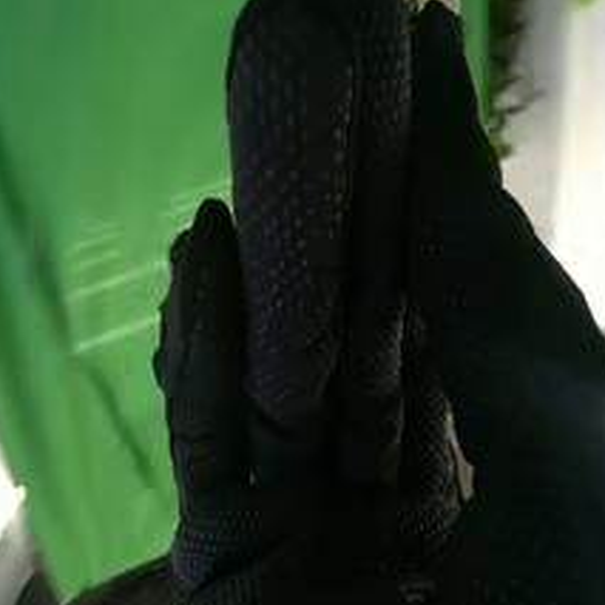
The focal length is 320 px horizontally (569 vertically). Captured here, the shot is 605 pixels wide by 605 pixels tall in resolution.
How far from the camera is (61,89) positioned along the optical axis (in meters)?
0.98

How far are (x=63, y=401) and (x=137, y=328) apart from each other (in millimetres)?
291

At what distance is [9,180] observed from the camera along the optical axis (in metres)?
1.00

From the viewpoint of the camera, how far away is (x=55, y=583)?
50.61 inches

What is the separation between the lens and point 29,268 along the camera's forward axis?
3.442 ft

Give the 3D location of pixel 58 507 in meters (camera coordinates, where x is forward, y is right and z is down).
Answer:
(1.234, -0.932, 0.440)

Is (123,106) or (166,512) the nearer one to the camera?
(123,106)

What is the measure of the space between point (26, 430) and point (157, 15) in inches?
36.55

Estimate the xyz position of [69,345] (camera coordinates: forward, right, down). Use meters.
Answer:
(1.123, -0.809, 0.083)

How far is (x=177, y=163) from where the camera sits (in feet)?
3.61

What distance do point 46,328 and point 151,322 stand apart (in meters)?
0.32

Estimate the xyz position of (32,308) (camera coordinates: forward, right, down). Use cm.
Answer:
(106.8, -88.8, 1.1)

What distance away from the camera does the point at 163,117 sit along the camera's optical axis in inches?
41.55

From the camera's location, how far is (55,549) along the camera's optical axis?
1.26 m

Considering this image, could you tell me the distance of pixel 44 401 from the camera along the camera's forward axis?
113.6 cm

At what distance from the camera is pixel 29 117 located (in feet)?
3.23

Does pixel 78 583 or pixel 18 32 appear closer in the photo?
pixel 18 32

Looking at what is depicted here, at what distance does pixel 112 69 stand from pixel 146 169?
186mm

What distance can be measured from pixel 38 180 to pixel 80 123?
170 mm

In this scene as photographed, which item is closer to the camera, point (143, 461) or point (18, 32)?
point (18, 32)

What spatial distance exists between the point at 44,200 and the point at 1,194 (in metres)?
0.11
